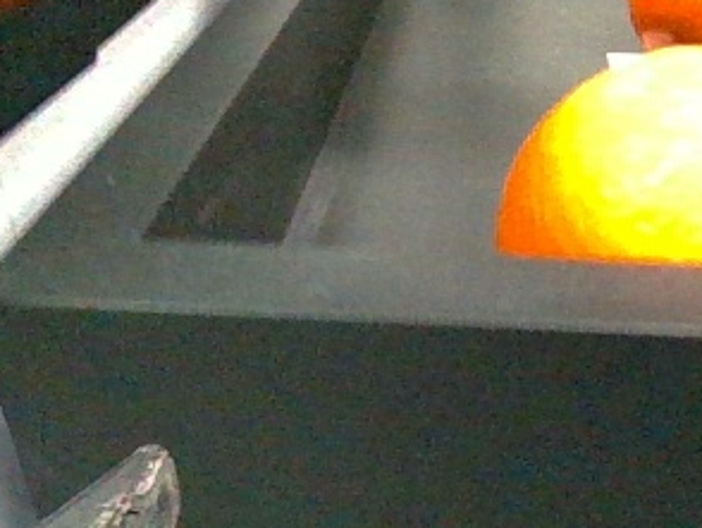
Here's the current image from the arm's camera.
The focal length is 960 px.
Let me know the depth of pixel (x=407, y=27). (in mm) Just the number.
519

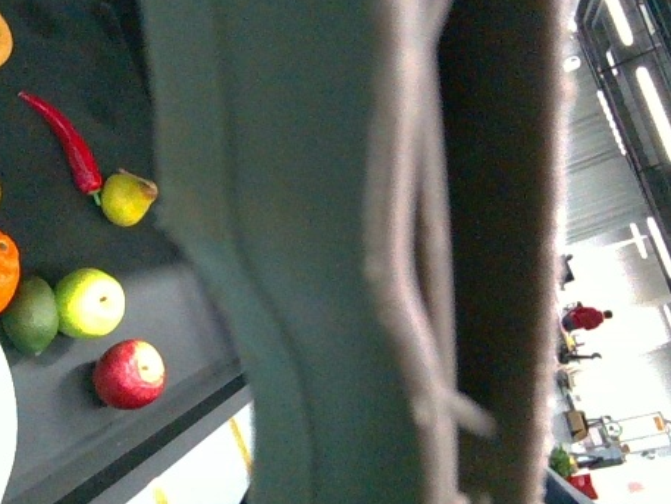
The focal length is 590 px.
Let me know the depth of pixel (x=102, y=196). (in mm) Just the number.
763

